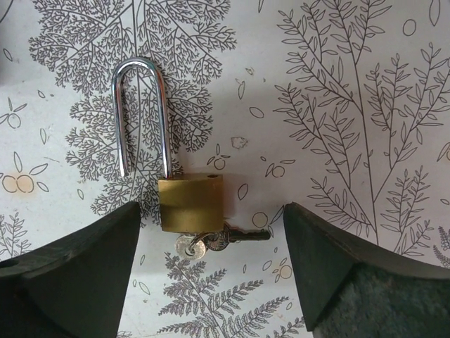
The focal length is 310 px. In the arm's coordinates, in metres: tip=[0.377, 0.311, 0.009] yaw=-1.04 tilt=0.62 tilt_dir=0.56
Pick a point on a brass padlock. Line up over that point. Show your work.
Brass padlock: at (190, 202)
Where the gripper would land: (211, 209)
Offset right in the image ≈ -0.009 m
Offset up in the image ≈ 0.006 m
Image right, in the arm's axes = (cos(yaw), sin(yaw)) = (cos(-1.04), sin(-1.04)) = (0.506, -0.862)
Image up, in the arm's axes = (-sin(yaw), cos(yaw)) = (0.862, 0.506)
Move = offset right × image right + offset up × image up = -0.009 × (0.506, -0.862) + 0.006 × (0.862, 0.506) = (0.001, 0.011) m
Target = tip + move = (0.377, 0.311) + (0.001, 0.011) = (0.378, 0.322) m
Distance to move = √(0.001² + 0.011²) = 0.011 m
Lined up to begin with (within 0.02 m)? 0.011 < 0.02, so yes
